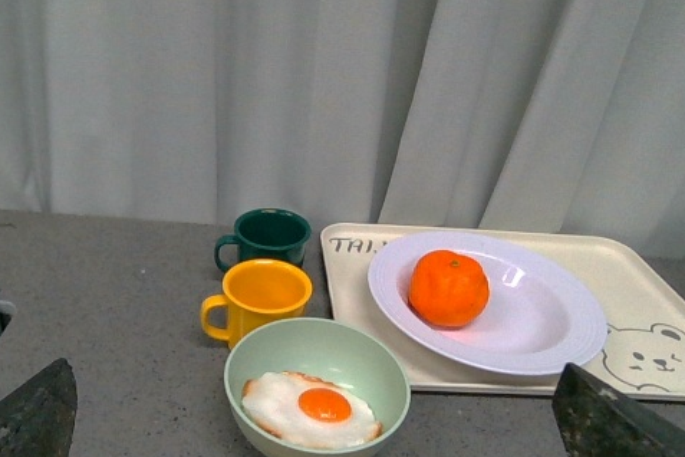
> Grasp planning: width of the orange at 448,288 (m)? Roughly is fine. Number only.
0.07
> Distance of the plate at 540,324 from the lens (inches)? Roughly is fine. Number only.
23
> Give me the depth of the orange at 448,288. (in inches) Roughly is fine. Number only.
21
